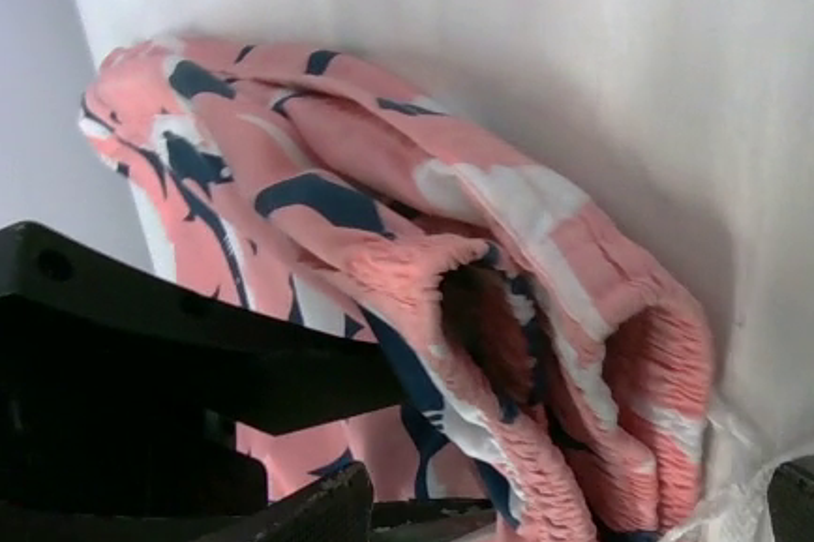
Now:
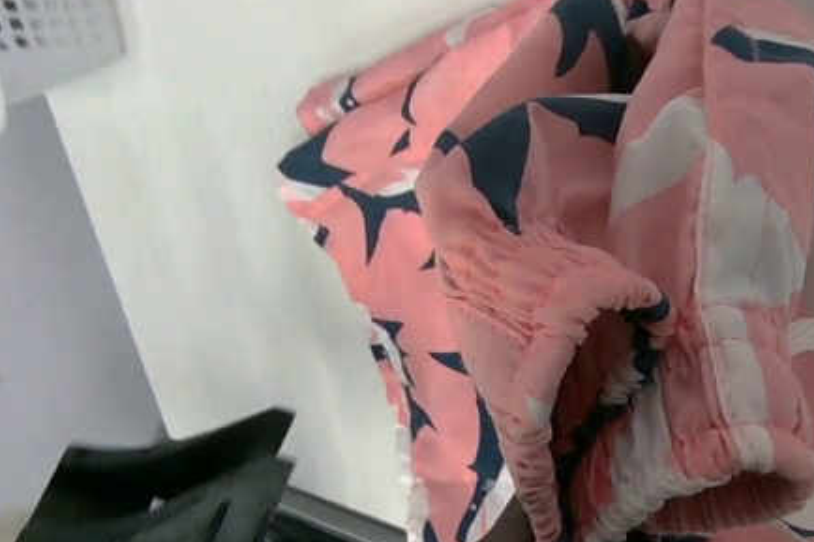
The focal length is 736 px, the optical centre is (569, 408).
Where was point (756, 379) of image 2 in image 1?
moved
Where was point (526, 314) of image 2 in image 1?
moved
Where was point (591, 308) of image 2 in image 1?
moved
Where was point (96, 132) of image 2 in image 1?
out of view
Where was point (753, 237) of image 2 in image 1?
moved
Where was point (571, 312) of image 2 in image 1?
moved
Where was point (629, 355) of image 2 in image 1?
moved
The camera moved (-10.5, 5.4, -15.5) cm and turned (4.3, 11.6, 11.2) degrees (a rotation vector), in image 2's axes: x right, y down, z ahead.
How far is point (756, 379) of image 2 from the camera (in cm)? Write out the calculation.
Match in image 1: it moved, so can't triangulate
Depth by eye: about 10.8 cm
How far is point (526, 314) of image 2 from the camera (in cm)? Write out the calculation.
Match in image 1: it moved, so can't triangulate
Depth by eye: about 10.8 cm
